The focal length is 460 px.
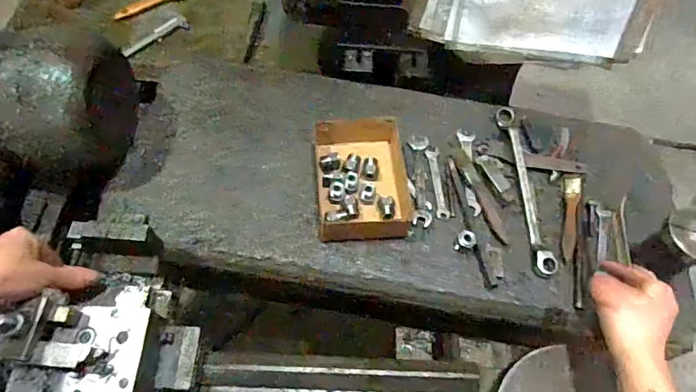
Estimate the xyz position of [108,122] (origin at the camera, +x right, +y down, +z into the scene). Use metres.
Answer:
(-0.335, -0.103, 0.651)

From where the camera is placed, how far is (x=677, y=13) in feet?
6.585

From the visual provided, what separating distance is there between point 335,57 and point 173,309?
48.7cm

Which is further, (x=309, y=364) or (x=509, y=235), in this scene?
(x=509, y=235)

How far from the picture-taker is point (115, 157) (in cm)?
66.5

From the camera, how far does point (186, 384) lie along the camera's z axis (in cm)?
49.9

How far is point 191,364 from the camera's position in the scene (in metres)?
0.505

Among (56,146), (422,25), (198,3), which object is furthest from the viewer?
(198,3)

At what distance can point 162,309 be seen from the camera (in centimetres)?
51.5

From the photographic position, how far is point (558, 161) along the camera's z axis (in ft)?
2.226

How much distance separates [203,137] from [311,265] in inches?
10.23

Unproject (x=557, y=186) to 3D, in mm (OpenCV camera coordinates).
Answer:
(298, -14, 658)

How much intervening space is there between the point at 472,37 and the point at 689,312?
455 mm

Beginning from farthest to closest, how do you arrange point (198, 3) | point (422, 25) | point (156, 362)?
1. point (198, 3)
2. point (422, 25)
3. point (156, 362)

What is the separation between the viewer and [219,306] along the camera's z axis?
53.6 centimetres

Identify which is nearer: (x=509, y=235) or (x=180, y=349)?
(x=180, y=349)

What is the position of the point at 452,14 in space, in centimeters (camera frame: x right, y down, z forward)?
(14.0, -24.2, 61.2)

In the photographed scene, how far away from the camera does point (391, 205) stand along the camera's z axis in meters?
0.613

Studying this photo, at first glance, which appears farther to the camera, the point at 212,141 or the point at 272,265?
the point at 212,141

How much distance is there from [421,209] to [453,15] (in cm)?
26.2

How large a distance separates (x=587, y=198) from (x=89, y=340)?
2.057 feet

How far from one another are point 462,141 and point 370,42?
0.249 metres

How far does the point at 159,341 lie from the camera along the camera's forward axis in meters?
0.502
